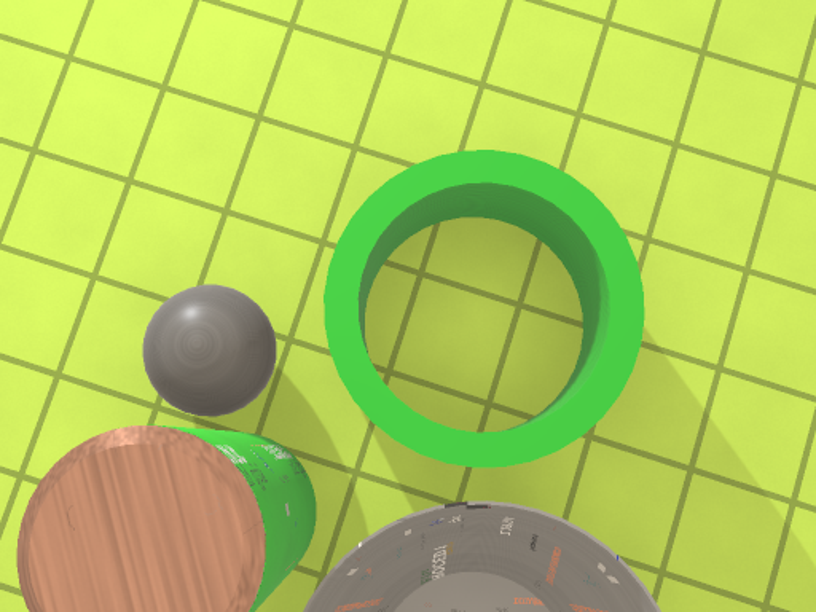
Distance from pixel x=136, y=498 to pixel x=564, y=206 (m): 0.16
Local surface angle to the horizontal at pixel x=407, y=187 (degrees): 0
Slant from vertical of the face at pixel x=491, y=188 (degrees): 2
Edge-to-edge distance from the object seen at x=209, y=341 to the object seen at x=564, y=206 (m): 0.02
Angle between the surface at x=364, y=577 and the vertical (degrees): 28
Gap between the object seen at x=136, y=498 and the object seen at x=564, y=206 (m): 0.03
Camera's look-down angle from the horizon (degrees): 82
